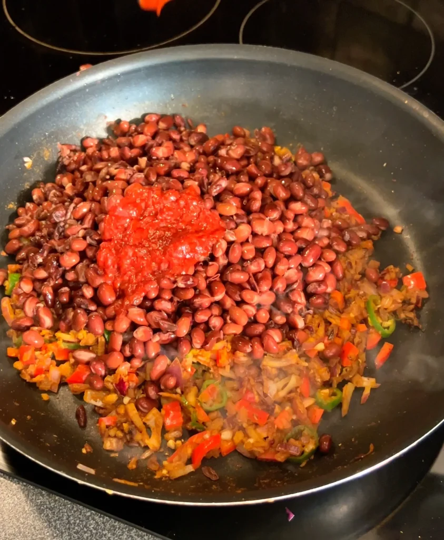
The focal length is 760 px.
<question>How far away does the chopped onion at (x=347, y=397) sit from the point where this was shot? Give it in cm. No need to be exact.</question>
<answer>43 centimetres</answer>
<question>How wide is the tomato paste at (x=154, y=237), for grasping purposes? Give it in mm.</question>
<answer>78 millimetres</answer>
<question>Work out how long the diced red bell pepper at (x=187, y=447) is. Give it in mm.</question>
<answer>27 millimetres</answer>
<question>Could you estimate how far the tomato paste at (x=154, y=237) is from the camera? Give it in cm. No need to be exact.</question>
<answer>46 centimetres</answer>
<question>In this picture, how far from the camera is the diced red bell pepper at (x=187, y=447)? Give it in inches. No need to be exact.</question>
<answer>16 inches</answer>
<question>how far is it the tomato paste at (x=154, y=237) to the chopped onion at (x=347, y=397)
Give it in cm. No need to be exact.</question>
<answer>15 centimetres</answer>
